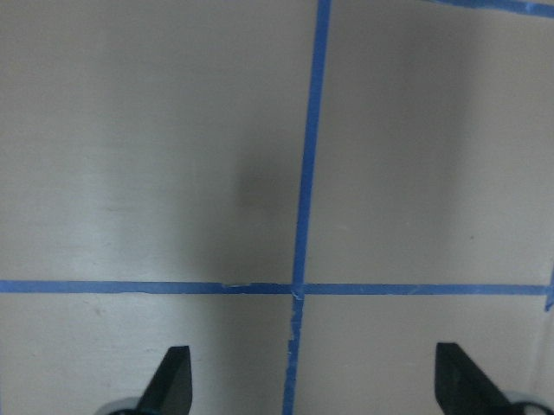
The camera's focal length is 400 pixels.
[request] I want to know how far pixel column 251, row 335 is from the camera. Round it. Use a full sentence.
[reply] The depth of pixel column 251, row 335 is 34 cm.
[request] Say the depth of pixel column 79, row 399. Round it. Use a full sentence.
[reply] The camera is separated from pixel column 79, row 399 by 33 cm.
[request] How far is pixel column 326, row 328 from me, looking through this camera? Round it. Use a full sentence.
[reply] Looking through the camera, pixel column 326, row 328 is about 35 cm away.
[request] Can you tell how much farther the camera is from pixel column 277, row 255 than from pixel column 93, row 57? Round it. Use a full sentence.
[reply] The difference in camera distance, pixel column 277, row 255 minus pixel column 93, row 57, is 5 cm.
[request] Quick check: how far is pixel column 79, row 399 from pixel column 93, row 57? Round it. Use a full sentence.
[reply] A straight line from pixel column 79, row 399 to pixel column 93, row 57 would be 27 cm long.
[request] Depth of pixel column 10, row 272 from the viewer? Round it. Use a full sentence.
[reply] Pixel column 10, row 272 is at a depth of 31 cm.
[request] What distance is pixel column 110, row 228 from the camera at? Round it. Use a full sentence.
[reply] The distance between the lens and pixel column 110, row 228 is 31 cm.
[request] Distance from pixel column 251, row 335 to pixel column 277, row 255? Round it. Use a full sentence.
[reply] The estimated distance from pixel column 251, row 335 to pixel column 277, row 255 is 7 cm.
